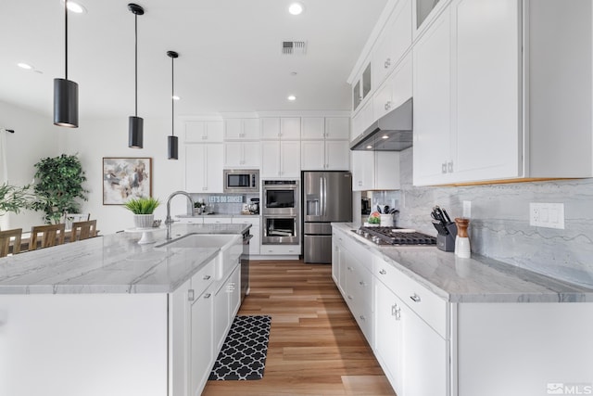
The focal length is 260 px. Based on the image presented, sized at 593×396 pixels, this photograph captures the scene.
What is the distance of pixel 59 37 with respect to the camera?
2.57 metres

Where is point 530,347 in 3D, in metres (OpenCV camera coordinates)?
(0.91, 0.58, 1.00)

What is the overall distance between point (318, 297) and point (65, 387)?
246 cm

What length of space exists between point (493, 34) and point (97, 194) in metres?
6.65

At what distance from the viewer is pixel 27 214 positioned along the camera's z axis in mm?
4770

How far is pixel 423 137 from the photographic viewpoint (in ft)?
5.57

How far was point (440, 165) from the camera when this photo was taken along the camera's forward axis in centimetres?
151

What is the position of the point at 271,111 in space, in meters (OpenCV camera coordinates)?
(-0.46, -1.62, 4.83)

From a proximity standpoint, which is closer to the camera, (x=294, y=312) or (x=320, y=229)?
(x=294, y=312)

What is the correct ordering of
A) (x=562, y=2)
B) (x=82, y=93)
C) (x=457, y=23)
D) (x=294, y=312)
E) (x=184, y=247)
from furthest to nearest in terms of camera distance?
(x=82, y=93)
(x=294, y=312)
(x=184, y=247)
(x=457, y=23)
(x=562, y=2)

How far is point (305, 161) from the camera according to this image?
4.85m

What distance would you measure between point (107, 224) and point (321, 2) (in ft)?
18.9

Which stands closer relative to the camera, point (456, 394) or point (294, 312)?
point (456, 394)

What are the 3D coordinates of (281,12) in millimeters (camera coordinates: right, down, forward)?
(-133, -1607, 2232)

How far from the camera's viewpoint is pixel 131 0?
6.84 feet

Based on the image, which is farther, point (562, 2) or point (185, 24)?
point (185, 24)

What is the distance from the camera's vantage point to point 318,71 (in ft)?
10.9

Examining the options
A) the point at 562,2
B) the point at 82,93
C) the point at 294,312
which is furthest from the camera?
the point at 82,93

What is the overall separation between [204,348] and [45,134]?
241 inches

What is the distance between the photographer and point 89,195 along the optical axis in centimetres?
541

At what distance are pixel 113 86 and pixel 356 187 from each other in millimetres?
3835

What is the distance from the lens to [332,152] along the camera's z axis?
4.86 meters

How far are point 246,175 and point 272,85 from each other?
6.17 ft
